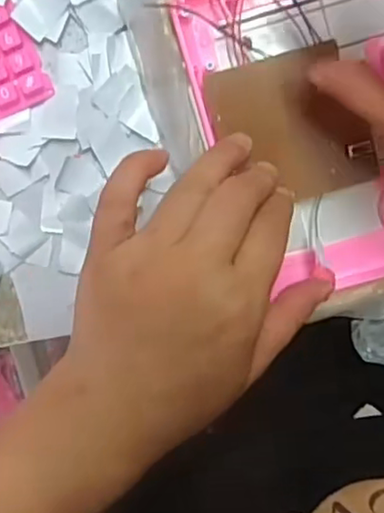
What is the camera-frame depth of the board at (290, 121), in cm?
30.8
